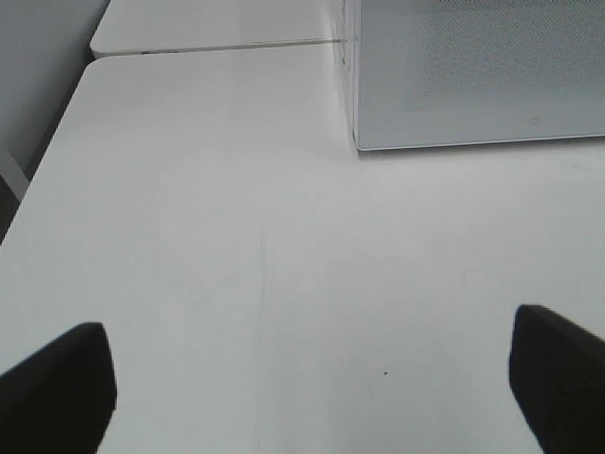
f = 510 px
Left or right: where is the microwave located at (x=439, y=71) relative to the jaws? right
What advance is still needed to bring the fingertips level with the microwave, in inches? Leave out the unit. 14.5
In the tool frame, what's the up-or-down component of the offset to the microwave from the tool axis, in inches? 1.5 up
